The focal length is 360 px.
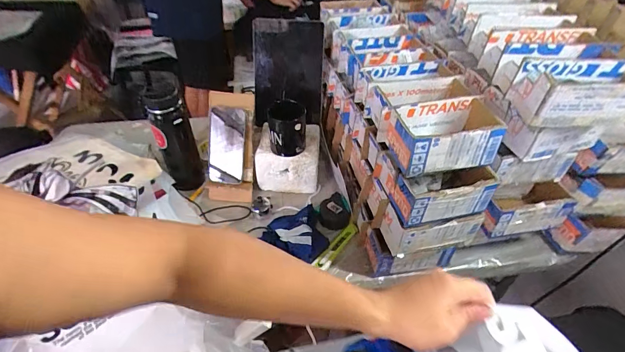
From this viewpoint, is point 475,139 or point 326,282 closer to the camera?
point 326,282

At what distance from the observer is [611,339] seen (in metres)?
0.55

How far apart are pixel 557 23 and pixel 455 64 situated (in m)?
0.19

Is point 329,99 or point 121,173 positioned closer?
point 121,173

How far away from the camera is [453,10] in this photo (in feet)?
2.62

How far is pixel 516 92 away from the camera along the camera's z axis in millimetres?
581

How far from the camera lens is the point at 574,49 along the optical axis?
598mm

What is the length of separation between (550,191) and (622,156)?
140 mm

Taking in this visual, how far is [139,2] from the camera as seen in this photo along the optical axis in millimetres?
2048

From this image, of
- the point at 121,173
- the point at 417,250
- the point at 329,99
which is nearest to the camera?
the point at 417,250

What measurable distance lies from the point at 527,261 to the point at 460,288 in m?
0.50

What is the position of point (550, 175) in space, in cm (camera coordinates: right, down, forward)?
(46.2, 0.0, 69.6)

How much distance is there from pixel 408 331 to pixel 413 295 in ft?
0.11

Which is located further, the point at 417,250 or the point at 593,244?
the point at 593,244

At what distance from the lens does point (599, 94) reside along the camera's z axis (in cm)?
51.4

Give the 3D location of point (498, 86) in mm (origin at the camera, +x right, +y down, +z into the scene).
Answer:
(333, -159, 642)

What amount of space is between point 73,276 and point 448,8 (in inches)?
34.61

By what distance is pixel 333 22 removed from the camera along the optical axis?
912 mm

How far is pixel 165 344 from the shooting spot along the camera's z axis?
73.0 cm

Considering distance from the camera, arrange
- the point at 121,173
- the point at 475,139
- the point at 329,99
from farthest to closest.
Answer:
the point at 329,99 → the point at 121,173 → the point at 475,139

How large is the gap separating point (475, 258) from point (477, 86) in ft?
1.16

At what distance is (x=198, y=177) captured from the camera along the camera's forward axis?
100.5 centimetres

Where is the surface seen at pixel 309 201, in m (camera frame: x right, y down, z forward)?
(-0.007, 0.063, 0.868)
